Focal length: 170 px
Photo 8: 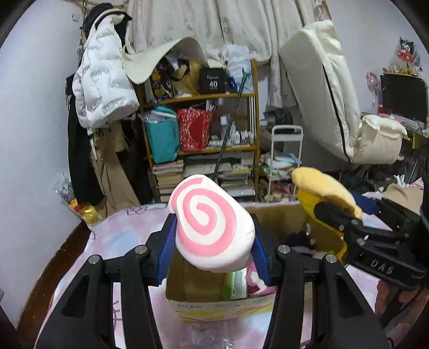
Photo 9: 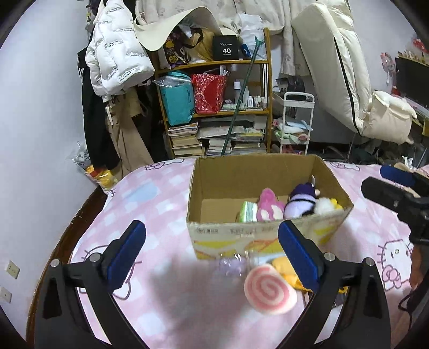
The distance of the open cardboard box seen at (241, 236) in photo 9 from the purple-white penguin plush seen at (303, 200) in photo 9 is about 0.147 meters.
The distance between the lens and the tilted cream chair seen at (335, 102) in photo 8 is 0.541 meters.
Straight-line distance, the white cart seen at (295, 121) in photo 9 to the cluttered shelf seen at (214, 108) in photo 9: 0.531 meters.
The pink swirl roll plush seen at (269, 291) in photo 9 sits 0.156 meters from the camera.
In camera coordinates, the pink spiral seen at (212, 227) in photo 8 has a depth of 0.101 meters.
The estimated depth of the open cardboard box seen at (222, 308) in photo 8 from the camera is 0.140 meters.
